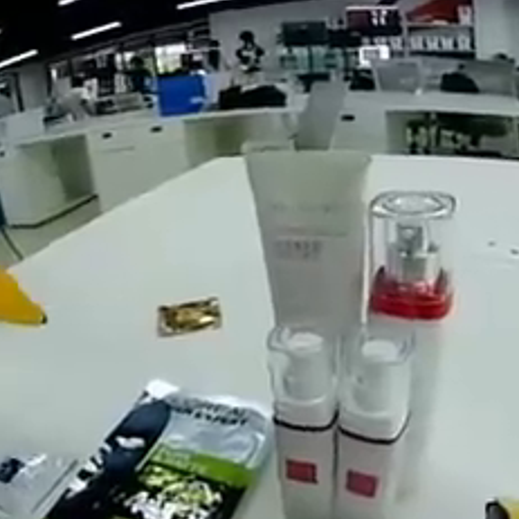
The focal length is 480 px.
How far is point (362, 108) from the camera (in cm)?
220.7
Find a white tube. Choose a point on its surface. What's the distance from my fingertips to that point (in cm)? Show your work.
Where the fingertips would meet: at (267, 496), depth ≈ 12.8 cm
White tube: at (306, 189), depth ≈ 21.7 cm
Forward = object depth - fingertip depth = 21.7 - 12.8 = 8.9 cm
Right of the fingertips ≈ 2.6 cm
Down from the fingertips ≈ -10.8 cm
Total distance = sqrt(forward^2 + right^2 + down^2) = sqrt(8.9^2 + 2.6^2 + (-10.8)^2) = 14.2 cm
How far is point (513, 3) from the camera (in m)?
4.212
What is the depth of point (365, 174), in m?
0.206
